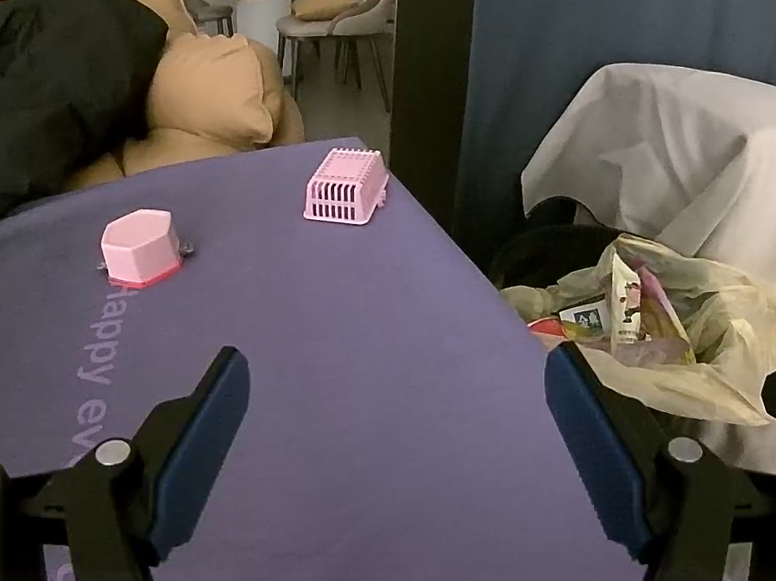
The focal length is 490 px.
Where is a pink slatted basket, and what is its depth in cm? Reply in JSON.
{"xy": [346, 186], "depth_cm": 39.7}
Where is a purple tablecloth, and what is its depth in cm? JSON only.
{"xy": [321, 362], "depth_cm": 27.6}
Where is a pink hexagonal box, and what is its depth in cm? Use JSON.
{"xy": [139, 250], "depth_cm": 32.3}
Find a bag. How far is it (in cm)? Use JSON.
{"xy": [703, 350], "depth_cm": 33.8}
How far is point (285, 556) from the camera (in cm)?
17.3
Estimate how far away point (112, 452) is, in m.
0.068
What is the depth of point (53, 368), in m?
0.254
